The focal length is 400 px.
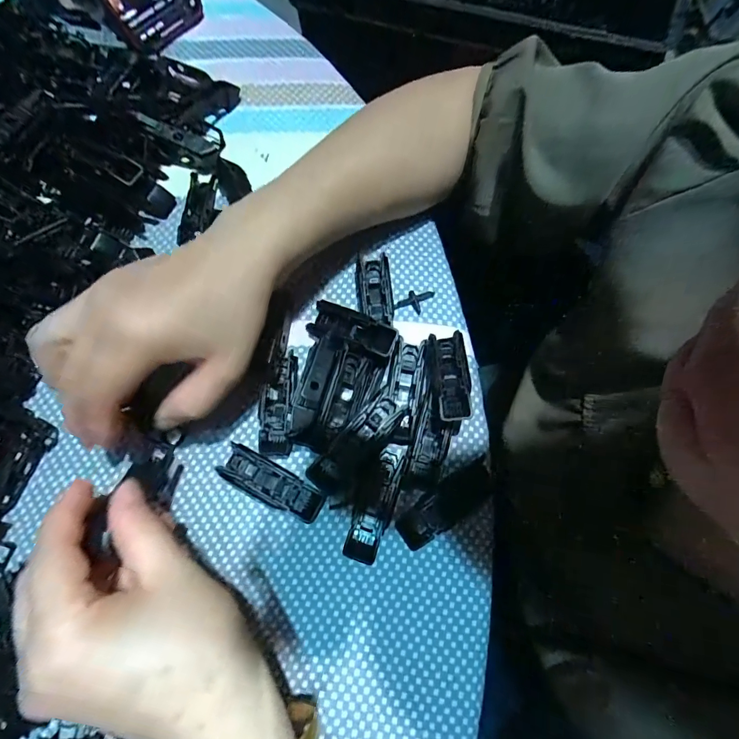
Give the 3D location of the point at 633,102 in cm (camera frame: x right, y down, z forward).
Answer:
(13.2, -13.4, 20.6)

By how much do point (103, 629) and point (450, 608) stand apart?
17.2 cm

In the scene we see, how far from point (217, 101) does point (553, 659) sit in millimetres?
463

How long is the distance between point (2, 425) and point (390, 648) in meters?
0.273

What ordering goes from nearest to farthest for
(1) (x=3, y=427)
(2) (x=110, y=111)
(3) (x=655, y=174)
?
1. (3) (x=655, y=174)
2. (1) (x=3, y=427)
3. (2) (x=110, y=111)

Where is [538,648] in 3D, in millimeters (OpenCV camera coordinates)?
(106, 175, 252)

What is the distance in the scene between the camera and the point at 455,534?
0.241 meters

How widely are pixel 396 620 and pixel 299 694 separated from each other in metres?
0.064

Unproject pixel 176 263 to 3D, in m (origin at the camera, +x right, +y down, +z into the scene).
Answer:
(-0.097, -0.053, 0.203)

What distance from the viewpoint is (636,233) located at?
20.5 centimetres

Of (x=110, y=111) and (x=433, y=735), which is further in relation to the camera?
(x=110, y=111)

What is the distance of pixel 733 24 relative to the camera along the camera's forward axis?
113.9cm

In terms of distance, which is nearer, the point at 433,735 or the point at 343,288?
the point at 433,735

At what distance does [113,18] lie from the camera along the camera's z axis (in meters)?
0.336

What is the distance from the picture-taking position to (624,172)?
217 mm

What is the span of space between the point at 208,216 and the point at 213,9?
0.228 metres

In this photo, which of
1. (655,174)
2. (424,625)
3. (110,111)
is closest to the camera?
(655,174)

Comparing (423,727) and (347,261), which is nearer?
(423,727)

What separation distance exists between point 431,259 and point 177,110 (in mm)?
235

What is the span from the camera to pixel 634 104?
0.673ft

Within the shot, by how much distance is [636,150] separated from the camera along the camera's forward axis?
0.208m

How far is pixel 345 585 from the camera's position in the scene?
232 millimetres

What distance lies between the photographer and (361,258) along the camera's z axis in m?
0.291
